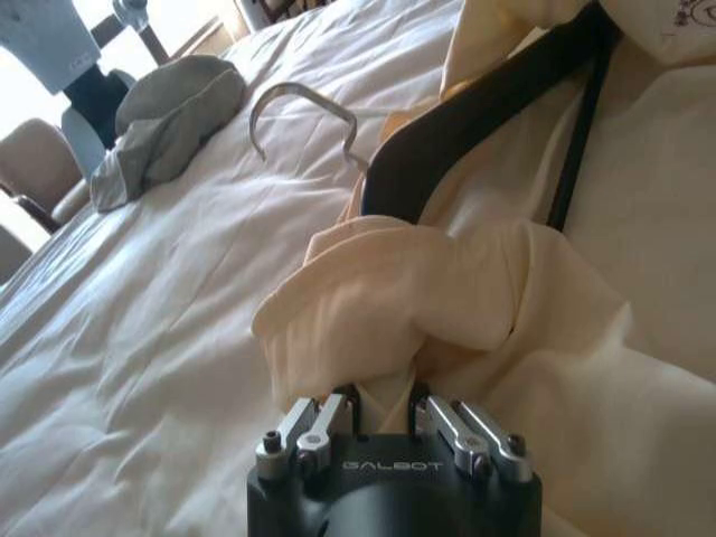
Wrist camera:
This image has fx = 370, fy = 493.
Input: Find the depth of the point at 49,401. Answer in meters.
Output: 0.432 meters
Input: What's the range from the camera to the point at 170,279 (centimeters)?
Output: 45.3 centimeters
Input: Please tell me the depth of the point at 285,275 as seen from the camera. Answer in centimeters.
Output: 34.7 centimeters
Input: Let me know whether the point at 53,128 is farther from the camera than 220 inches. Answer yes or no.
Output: No
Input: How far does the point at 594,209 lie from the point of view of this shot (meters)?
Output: 0.221 meters
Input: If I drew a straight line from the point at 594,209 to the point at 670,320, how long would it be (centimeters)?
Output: 7.1 centimeters
